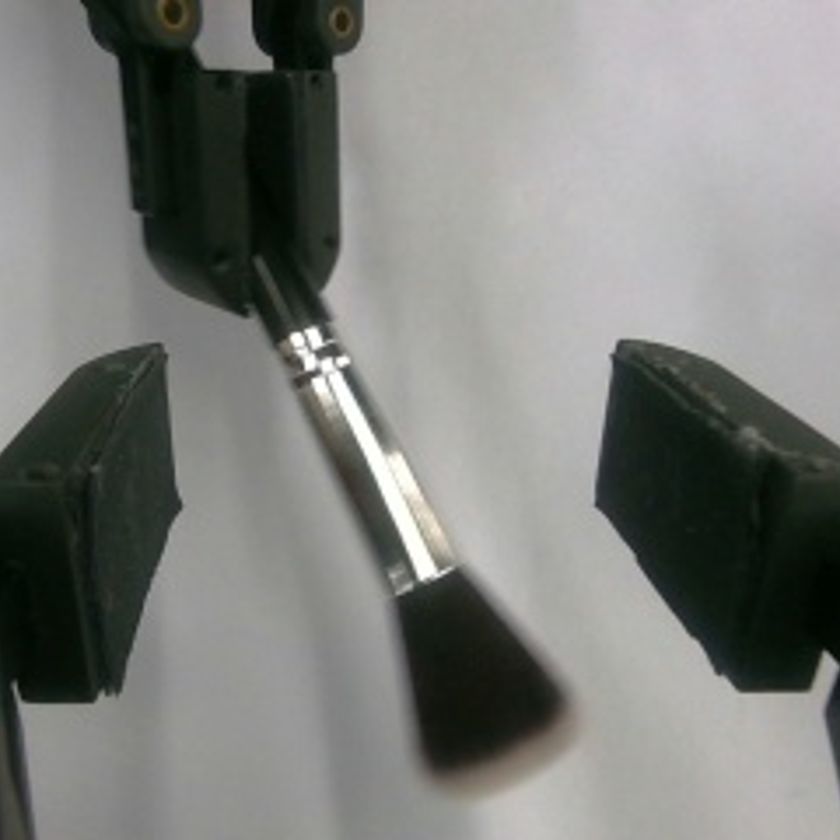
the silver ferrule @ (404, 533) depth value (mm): 121
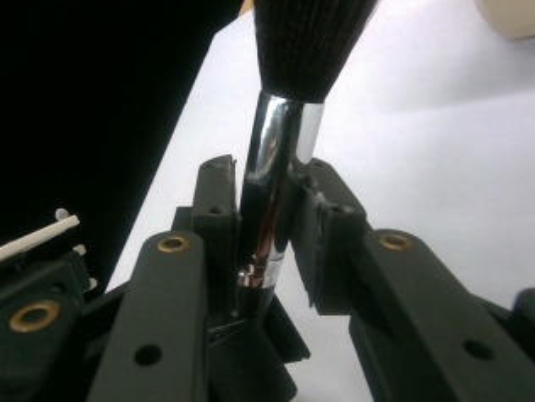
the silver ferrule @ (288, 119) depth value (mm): 86
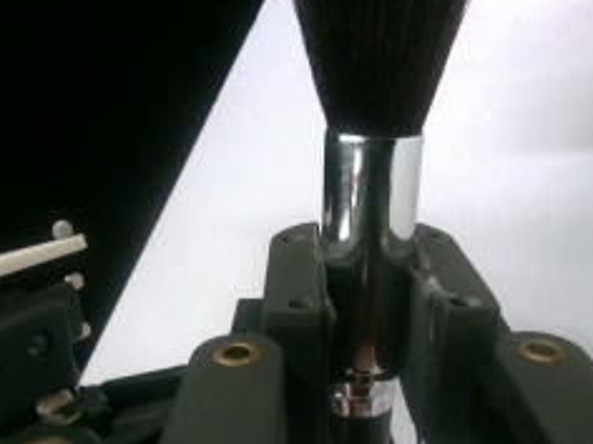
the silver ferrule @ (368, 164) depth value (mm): 86
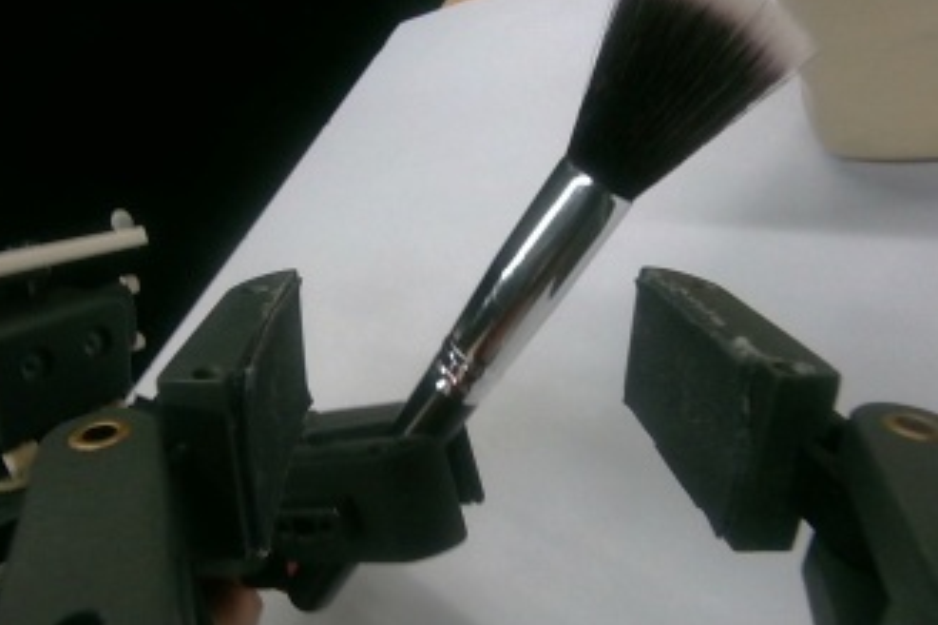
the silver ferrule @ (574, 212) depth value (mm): 96
